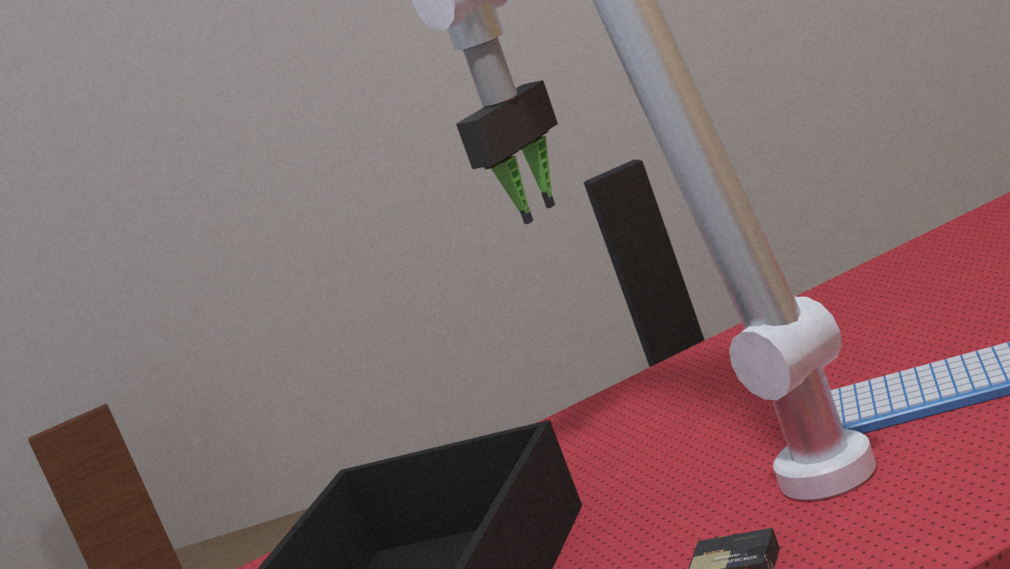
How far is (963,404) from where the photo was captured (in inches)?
64.33

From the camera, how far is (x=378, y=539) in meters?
1.849

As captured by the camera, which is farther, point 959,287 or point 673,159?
point 959,287

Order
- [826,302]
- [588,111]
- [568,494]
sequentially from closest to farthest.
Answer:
[568,494]
[826,302]
[588,111]

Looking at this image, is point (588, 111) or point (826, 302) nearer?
point (826, 302)

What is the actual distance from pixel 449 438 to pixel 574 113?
1.016 m

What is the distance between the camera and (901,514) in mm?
1450

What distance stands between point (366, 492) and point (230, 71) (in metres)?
2.283

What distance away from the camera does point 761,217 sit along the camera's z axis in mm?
3839

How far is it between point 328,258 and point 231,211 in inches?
11.94

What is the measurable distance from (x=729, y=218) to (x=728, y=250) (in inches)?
1.36

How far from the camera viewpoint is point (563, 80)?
12.433 ft

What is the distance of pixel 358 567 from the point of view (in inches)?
70.81

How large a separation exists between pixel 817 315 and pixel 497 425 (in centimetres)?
259.5

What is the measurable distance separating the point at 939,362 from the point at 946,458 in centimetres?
23.7

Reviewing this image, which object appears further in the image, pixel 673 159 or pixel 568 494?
pixel 568 494

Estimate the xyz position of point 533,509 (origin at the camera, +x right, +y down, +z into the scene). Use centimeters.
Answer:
(3.3, 25.7, 161.6)

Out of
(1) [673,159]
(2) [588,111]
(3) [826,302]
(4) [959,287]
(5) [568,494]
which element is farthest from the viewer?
(2) [588,111]

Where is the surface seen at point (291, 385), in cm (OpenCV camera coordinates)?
(-61.9, 29.2, 410.6)

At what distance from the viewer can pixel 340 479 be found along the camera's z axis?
1.814m

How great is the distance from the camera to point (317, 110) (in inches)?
152.62

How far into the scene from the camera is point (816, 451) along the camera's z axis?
1.548 meters

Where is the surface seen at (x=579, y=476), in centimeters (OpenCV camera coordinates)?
(9.8, 25.2, 185.8)
